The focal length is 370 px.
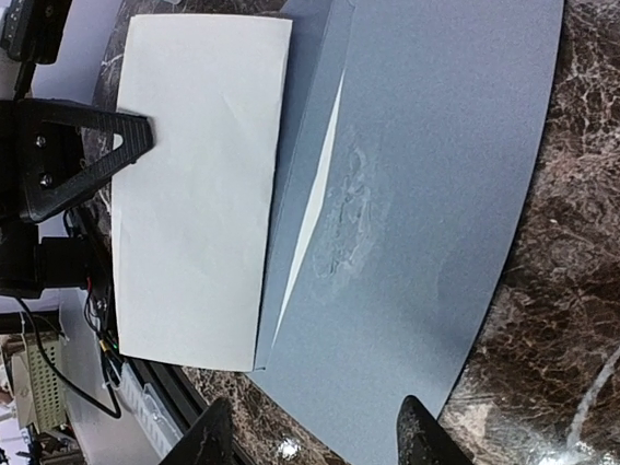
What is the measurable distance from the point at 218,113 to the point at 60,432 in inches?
143.94

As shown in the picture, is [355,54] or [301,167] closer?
[355,54]

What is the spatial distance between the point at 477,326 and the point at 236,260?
0.122 metres

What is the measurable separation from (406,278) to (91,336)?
463 mm

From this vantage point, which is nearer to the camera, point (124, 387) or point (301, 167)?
point (301, 167)

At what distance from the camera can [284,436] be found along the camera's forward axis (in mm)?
187

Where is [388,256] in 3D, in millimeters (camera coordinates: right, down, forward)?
(31, 9, 144)

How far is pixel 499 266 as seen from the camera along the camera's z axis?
11.5cm

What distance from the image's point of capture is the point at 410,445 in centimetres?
8.0

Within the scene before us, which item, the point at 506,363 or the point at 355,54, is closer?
the point at 506,363

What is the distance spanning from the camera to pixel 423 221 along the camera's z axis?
0.134 meters

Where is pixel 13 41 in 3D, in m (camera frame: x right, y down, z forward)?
(-0.163, -0.104, 0.142)

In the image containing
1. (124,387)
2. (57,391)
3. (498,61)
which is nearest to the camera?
(498,61)

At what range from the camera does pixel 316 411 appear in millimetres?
169

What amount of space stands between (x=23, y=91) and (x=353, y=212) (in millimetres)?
202

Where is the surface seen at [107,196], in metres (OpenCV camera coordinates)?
(-0.229, -0.040, 0.381)

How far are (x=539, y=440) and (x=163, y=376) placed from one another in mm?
279

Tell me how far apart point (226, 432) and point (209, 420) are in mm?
11

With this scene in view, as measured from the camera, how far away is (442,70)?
0.128 m

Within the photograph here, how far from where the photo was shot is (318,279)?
168 millimetres

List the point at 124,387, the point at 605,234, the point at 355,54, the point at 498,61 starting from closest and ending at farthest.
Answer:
the point at 605,234, the point at 498,61, the point at 355,54, the point at 124,387

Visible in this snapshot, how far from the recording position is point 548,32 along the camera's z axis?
10.0 cm

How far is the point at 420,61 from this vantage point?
134 mm
